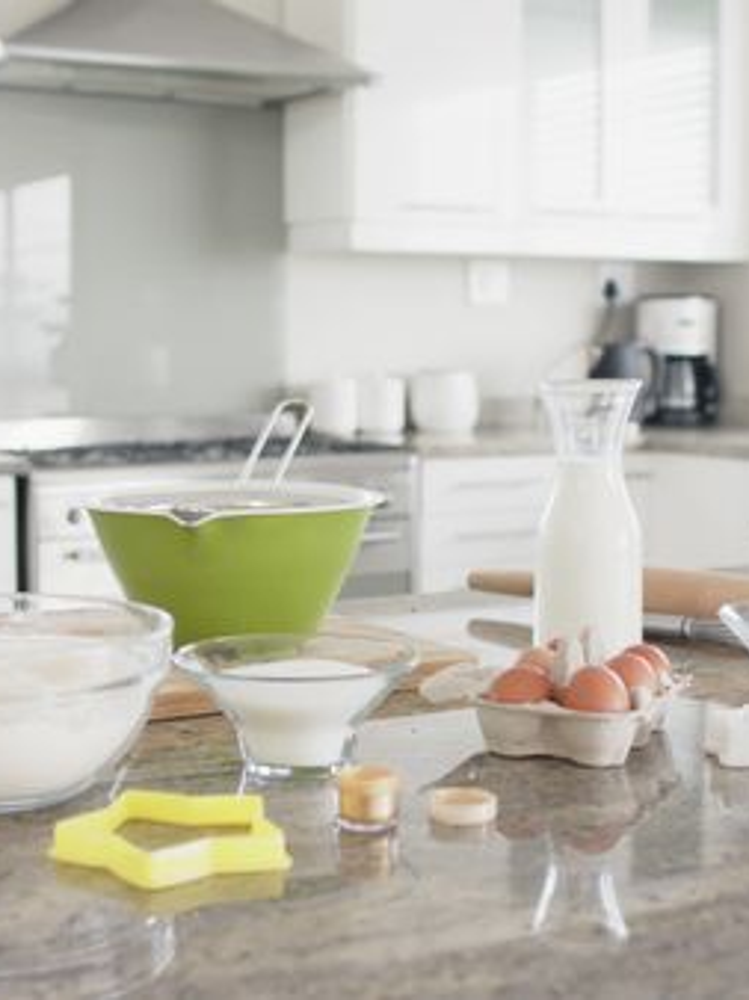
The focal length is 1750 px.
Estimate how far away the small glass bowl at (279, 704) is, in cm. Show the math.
Edge pixels: (172, 662), (417, 656)
Actual size across the line of sight ≈ 16.5 cm
Apparent size = sqrt((417 - 172)^2 + (662 - 656)^2) = 245 px
Distance from the camera = focal length * actual size / apparent size = 1750 * 16.5 / 245 = 117.9 cm
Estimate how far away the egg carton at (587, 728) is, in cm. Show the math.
Edge pixels: (472, 705), (677, 695)
Actual size across the line of sight ≈ 14.4 cm
Apparent size = sqrt((677 - 472)^2 + (705 - 695)^2) = 205 px
Distance from the camera = focal length * actual size / apparent size = 1750 * 14.4 / 205 = 122.9 cm
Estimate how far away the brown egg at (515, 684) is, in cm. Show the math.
Edge pixels: (489, 686), (553, 686)
Actual size across the line of sight ≈ 4.6 cm
Apparent size = 553 - 489 = 64 px
Distance from the camera = focal length * actual size / apparent size = 1750 * 4.6 / 64 = 125.8 cm
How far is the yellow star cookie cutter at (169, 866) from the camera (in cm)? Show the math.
Edge pixels: (51, 840), (286, 840)
Actual size across the line of sight ≈ 13.3 cm
Apparent size = 286 - 51 = 235 px
Distance from the camera = focal length * actual size / apparent size = 1750 * 13.3 / 235 = 99.0 cm
